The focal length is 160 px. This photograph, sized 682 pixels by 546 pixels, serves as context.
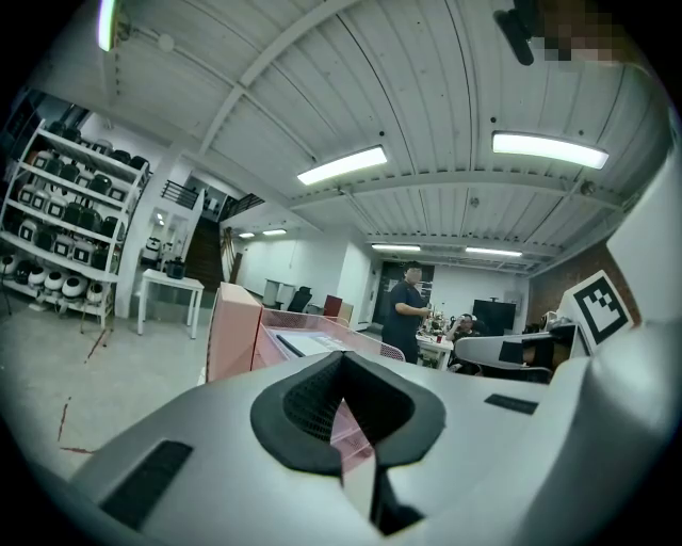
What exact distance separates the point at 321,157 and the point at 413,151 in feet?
3.992

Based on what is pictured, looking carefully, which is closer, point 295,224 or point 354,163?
point 354,163

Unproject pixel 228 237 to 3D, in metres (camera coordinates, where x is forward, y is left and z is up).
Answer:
(4.428, 3.609, 1.112)

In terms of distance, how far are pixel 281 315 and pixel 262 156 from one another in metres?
2.705

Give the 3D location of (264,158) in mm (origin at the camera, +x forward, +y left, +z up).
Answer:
(2057, 1208, 1778)

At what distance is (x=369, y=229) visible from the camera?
13.017ft

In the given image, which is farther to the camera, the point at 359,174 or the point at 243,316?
the point at 359,174

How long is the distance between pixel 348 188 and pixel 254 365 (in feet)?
8.811

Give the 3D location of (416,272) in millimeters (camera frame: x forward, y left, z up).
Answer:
(1689, -817, -2)

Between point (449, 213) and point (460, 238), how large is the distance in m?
0.935

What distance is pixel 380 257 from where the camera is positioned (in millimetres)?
4886

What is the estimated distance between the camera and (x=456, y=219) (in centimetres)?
254.0

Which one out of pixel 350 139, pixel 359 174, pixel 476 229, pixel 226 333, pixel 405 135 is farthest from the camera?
pixel 476 229

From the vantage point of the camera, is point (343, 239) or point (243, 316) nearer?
point (243, 316)

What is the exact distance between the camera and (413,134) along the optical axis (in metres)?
1.312

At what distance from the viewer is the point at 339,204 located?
3081mm

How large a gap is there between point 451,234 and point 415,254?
1398 millimetres

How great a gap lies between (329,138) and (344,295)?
10.275 ft

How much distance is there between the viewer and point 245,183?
2.426 m

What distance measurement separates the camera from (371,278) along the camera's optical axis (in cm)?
479.6

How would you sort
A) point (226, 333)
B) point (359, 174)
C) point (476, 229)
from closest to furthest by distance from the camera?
point (226, 333) → point (359, 174) → point (476, 229)

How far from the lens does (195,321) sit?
1.586 metres

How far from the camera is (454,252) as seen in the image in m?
3.680
